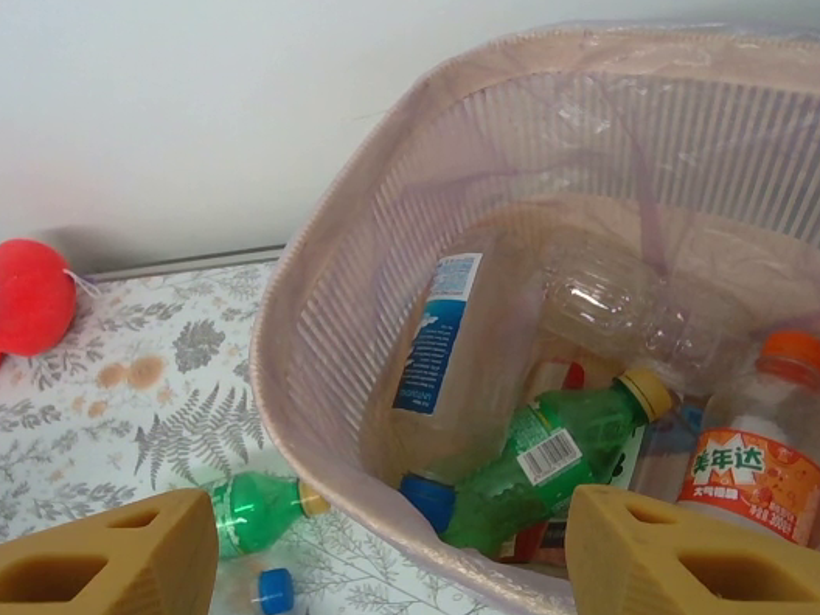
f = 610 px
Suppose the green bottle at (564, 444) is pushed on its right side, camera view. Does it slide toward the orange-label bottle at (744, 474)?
no
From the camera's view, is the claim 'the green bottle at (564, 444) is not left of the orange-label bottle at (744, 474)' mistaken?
yes
